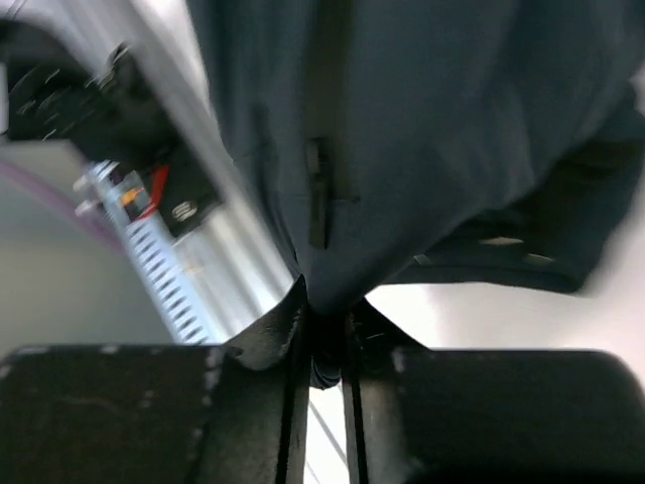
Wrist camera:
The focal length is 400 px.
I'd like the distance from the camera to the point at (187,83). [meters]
0.387
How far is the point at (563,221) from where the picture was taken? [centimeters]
23.1
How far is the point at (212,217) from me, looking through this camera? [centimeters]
36.7
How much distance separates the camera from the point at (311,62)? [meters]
0.133
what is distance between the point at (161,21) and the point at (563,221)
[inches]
16.7
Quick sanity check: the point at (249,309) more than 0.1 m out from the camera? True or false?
True
